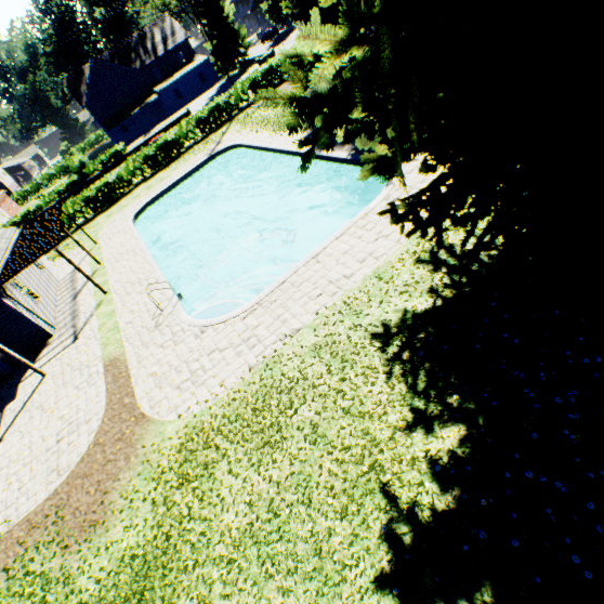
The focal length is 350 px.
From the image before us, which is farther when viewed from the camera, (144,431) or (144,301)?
(144,301)

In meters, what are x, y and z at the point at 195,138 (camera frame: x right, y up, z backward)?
(-10.06, 15.38, -33.34)

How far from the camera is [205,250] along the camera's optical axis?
886 inches

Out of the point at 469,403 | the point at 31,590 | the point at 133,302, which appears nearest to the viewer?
the point at 469,403

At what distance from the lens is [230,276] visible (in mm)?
18154

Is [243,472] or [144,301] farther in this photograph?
[144,301]

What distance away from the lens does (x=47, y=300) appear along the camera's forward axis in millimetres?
19115

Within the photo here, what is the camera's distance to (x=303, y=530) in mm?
5974

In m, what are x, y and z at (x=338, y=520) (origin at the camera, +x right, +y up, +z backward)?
(0.63, -3.81, -5.86)

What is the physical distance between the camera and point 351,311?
9.27 m

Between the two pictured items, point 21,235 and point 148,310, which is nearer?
point 148,310

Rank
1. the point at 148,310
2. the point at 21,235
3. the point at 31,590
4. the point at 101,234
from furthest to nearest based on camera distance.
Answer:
the point at 101,234 > the point at 21,235 > the point at 148,310 > the point at 31,590

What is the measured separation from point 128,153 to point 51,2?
182 ft

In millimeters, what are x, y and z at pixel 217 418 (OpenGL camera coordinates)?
(-2169, -2977, -8667)

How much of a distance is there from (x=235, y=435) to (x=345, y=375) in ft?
9.79

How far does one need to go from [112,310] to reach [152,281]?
2.27m

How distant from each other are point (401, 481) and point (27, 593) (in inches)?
344

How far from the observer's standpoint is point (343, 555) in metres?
5.46

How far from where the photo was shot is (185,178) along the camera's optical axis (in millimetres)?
27465

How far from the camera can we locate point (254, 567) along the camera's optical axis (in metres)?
5.88

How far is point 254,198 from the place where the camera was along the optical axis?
25199mm

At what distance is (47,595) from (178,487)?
3590 millimetres

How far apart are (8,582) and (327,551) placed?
8203 mm
